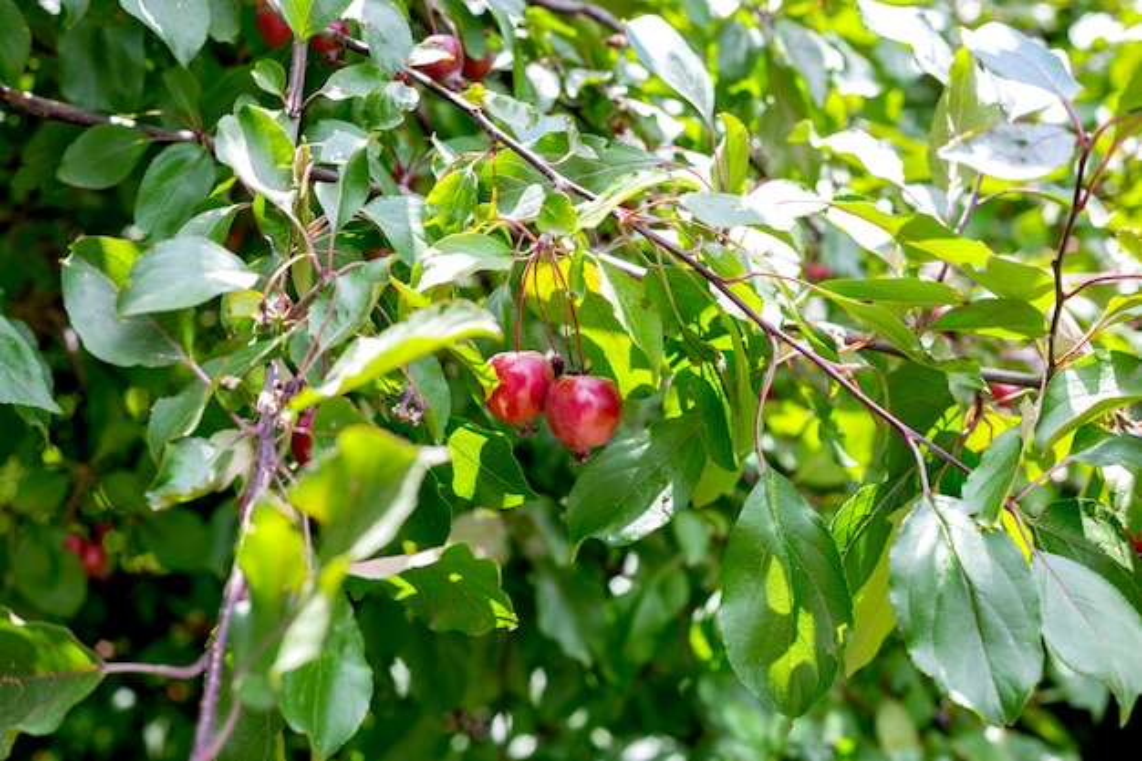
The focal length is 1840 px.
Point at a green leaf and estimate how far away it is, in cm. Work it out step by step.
Pixel: (783, 599)
Edge pixels: (772, 469), (792, 718)
Apparent span = √((792 − 772)² + (718 − 469)²) = 250 px
True span ≈ 7.0 cm
Distance from the camera = focal length × true span / apparent span = 1840 × 7.0 / 250 = 51.5 cm
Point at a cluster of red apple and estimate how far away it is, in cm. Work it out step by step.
Pixel: (555, 400)
Edge pixels: (489, 364), (617, 426)
Apparent span = √((617 − 489)² + (426 − 364)²) = 142 px
True span ≈ 4.3 cm
Distance from the camera = focal length × true span / apparent span = 1840 × 4.3 / 142 = 55.7 cm
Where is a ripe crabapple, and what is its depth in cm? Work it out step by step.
Pixel: (582, 413)
Edge pixels: (575, 460), (590, 376)
Apparent span = √((590 − 575)² + (460 − 376)²) = 85 px
True span ≈ 2.5 cm
Distance from the camera = focal length × true span / apparent span = 1840 × 2.5 / 85 = 54.1 cm
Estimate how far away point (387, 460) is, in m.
0.391
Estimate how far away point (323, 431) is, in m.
0.464
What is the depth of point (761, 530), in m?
0.527
